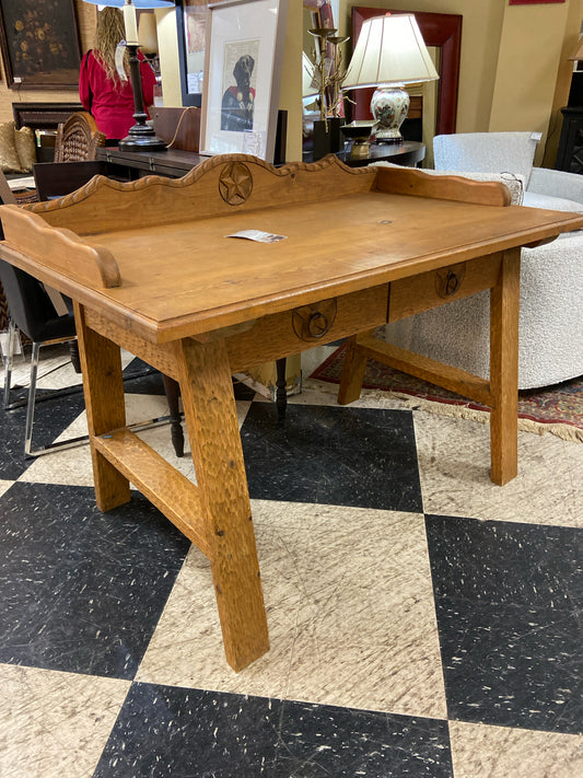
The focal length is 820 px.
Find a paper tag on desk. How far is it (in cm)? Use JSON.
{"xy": [258, 235], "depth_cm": 208.3}
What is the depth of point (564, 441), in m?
2.85
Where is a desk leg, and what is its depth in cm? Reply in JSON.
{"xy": [222, 496], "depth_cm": 189.3}
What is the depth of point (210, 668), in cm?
200.1
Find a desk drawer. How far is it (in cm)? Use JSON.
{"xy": [307, 327], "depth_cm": 194.9}
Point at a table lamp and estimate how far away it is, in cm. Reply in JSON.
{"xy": [389, 69], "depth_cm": 385.3}
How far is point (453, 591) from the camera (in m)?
2.20
